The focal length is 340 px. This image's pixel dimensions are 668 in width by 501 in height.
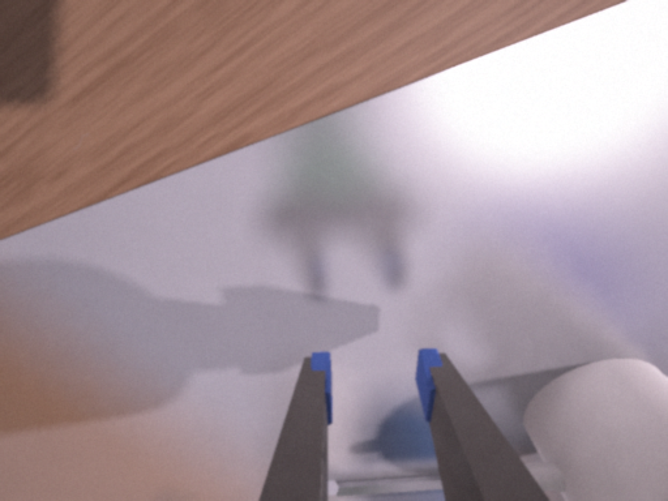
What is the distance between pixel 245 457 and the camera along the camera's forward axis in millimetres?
174

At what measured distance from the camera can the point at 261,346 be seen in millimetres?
136

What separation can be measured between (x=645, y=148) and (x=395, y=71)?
8.0 centimetres

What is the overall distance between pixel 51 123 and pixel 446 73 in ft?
0.348

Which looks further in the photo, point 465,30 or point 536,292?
point 536,292

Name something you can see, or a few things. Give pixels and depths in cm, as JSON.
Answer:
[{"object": "hex key", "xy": [384, 488], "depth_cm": 18.7}]

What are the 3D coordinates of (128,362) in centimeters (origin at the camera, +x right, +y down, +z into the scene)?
(-8.2, 4.4, 13.7)

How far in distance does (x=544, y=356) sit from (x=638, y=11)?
12.3 centimetres

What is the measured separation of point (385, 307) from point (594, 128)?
0.279 ft

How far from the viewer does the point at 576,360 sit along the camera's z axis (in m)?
0.150

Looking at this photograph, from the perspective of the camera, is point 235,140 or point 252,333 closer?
point 235,140

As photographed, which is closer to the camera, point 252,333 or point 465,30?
point 465,30

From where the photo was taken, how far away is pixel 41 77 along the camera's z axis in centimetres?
8.7

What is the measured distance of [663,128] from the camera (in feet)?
0.331

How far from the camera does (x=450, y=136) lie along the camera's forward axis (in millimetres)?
99

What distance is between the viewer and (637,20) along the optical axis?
8.7 centimetres

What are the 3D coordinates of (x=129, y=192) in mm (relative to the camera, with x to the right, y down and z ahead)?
(-61, -17, 102)

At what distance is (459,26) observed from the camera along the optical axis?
0.086 metres
